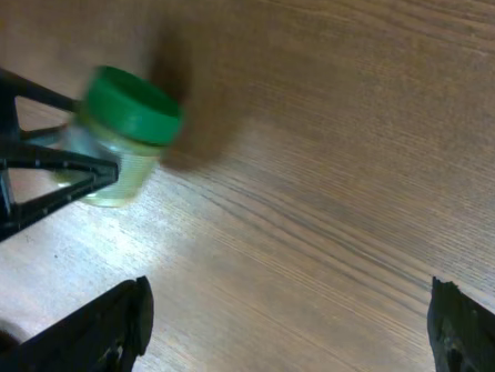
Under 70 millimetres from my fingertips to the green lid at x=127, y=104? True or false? false
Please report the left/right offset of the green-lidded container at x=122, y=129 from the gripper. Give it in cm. 10.2 left
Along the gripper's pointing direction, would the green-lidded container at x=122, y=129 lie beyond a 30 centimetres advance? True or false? false
